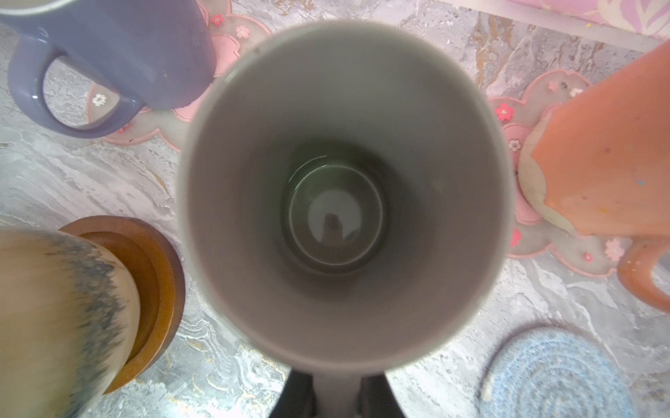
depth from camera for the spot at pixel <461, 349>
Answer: around 16.8 centimetres
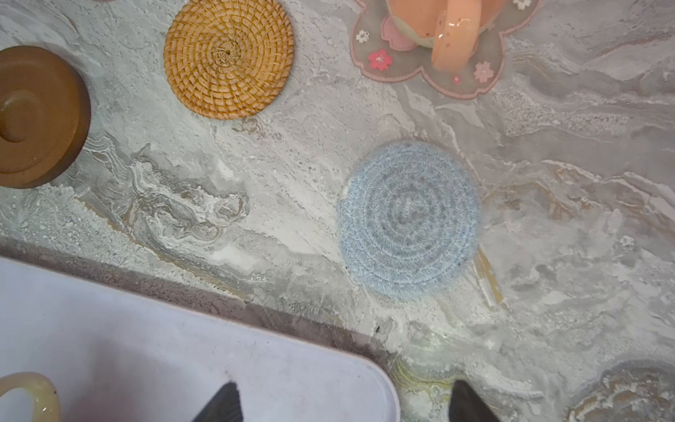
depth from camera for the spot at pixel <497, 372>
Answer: around 23.4 centimetres
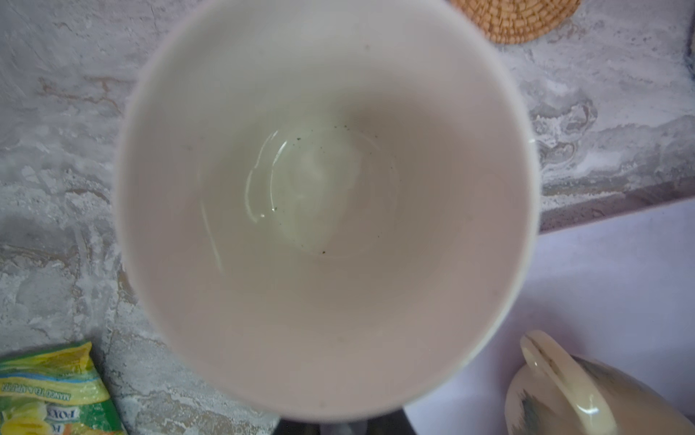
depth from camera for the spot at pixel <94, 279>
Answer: around 22.1 centimetres
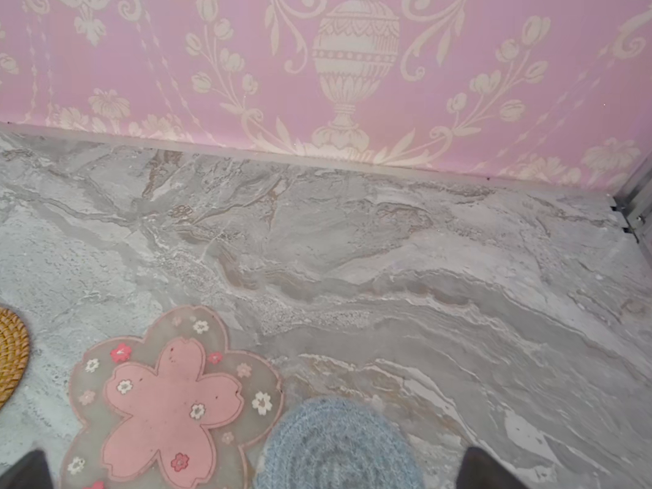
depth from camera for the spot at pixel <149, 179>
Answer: around 41.8 centimetres
